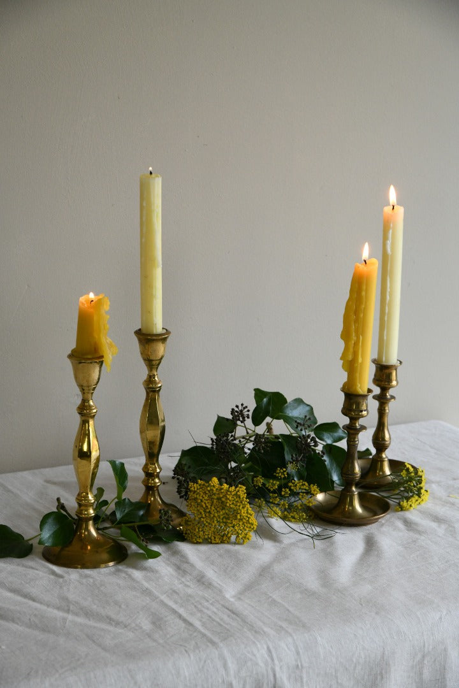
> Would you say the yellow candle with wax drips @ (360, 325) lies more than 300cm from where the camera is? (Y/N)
N
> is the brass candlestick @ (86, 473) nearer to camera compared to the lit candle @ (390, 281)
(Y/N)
Y
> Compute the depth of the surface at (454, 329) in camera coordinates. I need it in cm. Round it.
~170cm
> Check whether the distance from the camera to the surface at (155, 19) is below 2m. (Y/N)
Y
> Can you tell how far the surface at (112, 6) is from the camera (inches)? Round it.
~54in
